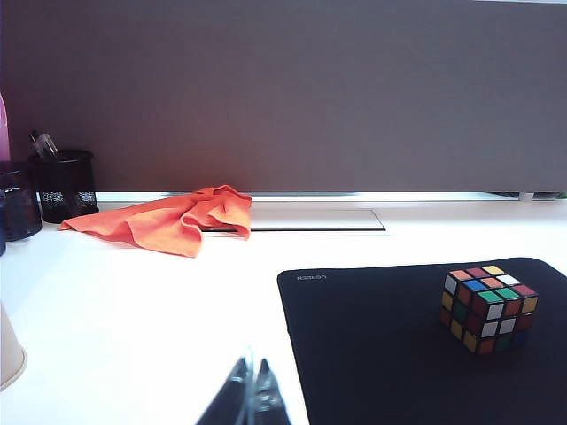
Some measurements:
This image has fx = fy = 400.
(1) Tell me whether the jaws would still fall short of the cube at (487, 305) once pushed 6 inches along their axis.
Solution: yes
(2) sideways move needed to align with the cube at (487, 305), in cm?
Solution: Probably 17.6 centimetres right.
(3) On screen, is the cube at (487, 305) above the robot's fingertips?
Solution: Yes.
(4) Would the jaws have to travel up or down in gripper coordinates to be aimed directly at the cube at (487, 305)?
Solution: Move down.
